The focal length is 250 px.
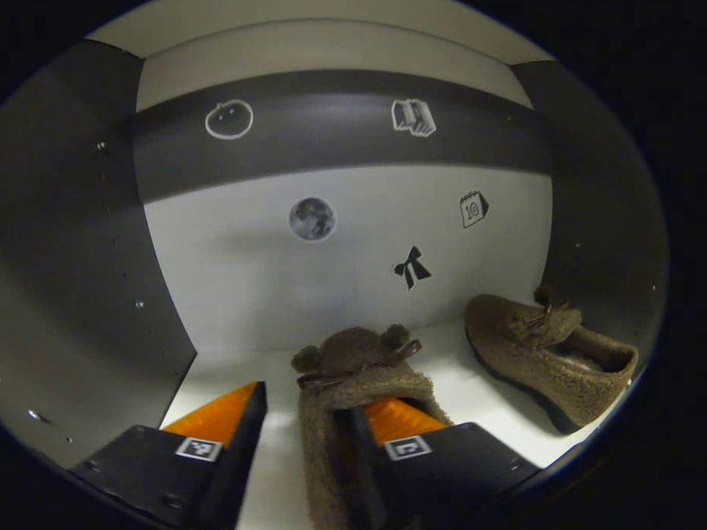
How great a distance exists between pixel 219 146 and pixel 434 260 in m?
0.251

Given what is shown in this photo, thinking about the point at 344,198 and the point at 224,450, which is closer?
the point at 224,450

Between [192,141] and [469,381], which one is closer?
[192,141]

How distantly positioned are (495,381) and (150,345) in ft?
1.134

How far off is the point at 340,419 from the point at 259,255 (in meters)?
0.175

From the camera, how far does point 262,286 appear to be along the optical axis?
23.2 centimetres

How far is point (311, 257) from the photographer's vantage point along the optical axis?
231mm

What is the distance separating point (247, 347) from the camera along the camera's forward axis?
0.256 m

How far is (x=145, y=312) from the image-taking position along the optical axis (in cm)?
16.0

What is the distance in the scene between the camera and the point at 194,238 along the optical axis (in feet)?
0.649

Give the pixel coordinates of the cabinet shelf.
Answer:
(502, 404)

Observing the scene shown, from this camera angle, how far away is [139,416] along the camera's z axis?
0.104 meters

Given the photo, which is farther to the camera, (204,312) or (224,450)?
(204,312)

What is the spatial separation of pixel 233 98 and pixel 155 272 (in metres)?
0.213

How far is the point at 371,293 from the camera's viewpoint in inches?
10.20

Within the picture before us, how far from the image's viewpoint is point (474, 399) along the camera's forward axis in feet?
0.599

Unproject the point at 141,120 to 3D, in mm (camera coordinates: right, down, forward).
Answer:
(-200, -175, 133)

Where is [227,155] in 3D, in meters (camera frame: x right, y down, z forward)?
(-0.106, -0.114, 0.177)
